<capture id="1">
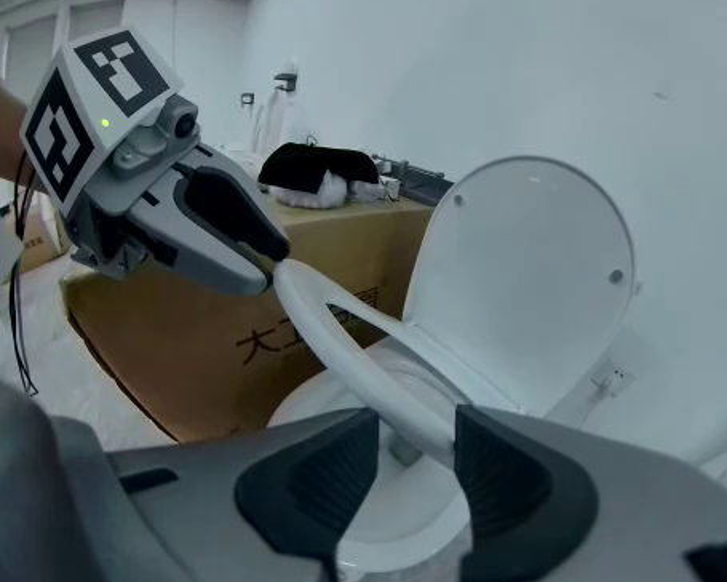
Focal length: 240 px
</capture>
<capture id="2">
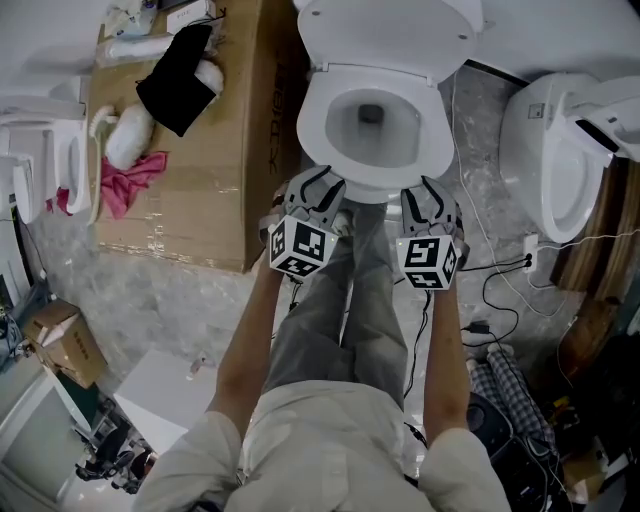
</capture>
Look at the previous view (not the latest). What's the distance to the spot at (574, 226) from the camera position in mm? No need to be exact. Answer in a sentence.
The range from the camera to the spot at (574, 226) is 235 mm.
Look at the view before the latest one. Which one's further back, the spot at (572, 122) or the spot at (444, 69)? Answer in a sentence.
Comparing how far the spot at (572, 122) and the spot at (444, 69) are from the camera, the farther is the spot at (444, 69).
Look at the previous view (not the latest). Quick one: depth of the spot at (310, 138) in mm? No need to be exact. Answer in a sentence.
In camera coordinates, the spot at (310, 138) has a depth of 1159 mm.
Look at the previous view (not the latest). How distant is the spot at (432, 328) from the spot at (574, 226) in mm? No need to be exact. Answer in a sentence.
In the real scene, the spot at (574, 226) and the spot at (432, 328) are separated by 319 mm, point to point.
